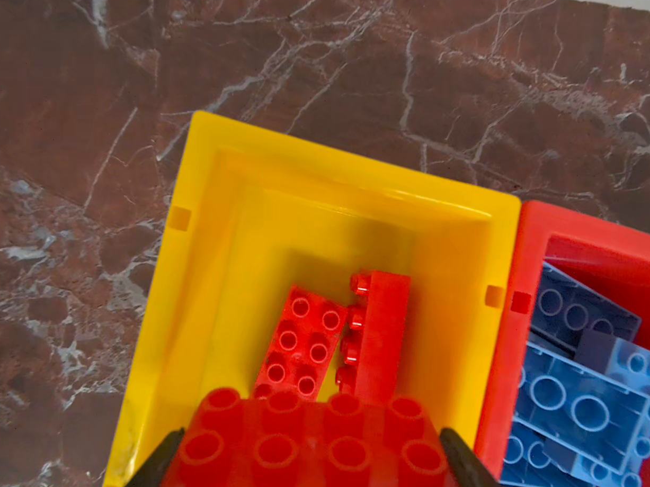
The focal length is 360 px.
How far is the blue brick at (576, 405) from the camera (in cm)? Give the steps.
Real span ≈ 3.2 cm
Opposite edges: (559, 442), (593, 371)
Span in pixels = sqrt((593 - 559)^2 + (442 - 371)^2) = 79 px
Distance from the camera = focal length * real span / span in pixels = 360 * 3.2 / 79 = 14.6 cm
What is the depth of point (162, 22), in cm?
19.5
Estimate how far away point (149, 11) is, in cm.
19.5
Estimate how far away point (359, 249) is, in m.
0.200
